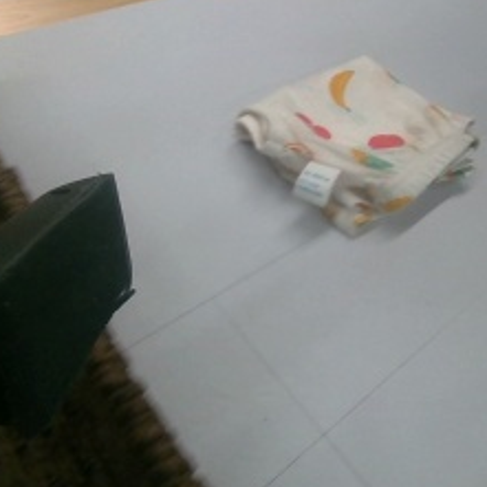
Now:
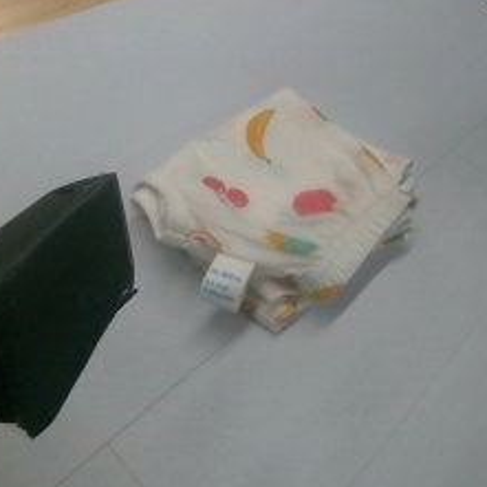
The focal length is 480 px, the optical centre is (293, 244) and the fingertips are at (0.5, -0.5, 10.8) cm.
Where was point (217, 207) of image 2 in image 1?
[307, 134]
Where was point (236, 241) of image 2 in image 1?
[326, 153]
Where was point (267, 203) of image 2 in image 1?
[346, 140]
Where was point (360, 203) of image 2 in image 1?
[428, 142]
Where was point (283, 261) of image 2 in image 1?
[364, 171]
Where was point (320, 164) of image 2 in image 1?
[393, 115]
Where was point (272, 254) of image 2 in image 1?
[355, 165]
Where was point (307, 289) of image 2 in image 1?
[381, 200]
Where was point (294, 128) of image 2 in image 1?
[370, 87]
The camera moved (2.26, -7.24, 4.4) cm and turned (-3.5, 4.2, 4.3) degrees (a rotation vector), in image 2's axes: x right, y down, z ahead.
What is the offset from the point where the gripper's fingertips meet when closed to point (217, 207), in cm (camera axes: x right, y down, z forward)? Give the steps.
In image 1: (307, 134)
Lens distortion: small
With the camera's turn undone = (307, 134) rotated by (3.5, -4.2, -4.3) degrees = (262, 103)
Disparity in y = 103 - 207 = -104 px
Pixels from centre = 103 - 244 = -141 px
Depth = (focal length * move down - pixels from centre * move ahead) / disparity = (480 * (-7.24) - (-141) * 4.4) / (-104) = (-3475.2 - (-620.4)) / (-104) = -2854.8 / (-104) = 27.5 cm
Right of the camera = (x - centre x) * depth / focal length = (217 - 293) * 27.5 / 480 = -4.4 cm
Down from the camera = (y - centre y) * depth / focal length = (207 - 244) * 27.5 / 480 = -2.1 cm
Offset = (right, down, depth) - fingertips = (-4.4, -2.1, 27.5) - (0.5, -0.5, 10.8) = (-4.9, -1.6, 16.7) cm
Between the fingers? no
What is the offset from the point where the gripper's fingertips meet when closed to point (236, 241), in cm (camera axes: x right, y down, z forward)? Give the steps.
In image 1: (326, 153)
Lens distortion: small
With the camera's turn undone = (326, 153) rotated by (3.5, -4.2, -4.3) degrees = (283, 122)
Disparity in y = 122 - 241 = -119 px
Pixels from centre = 122 - 244 = -122 px
Depth = (focal length * move down - pixels from centre * move ahead) / disparity = (480 * (-7.24) - (-122) * 4.4) / (-119) = (-3475.2 - (-536.8)) / (-119) = -2938.4 / (-119) = 24.7 cm
Right of the camera = (x - centre x) * depth / focal length = (236 - 293) * 24.7 / 480 = -2.9 cm
Down from the camera = (y - centre y) * depth / focal length = (241 - 244) * 24.7 / 480 = -0.2 cm
Offset = (right, down, depth) - fingertips = (-2.9, -0.2, 24.7) - (0.5, -0.5, 10.8) = (-3.4, 0.3, 13.9) cm
Between the fingers? no
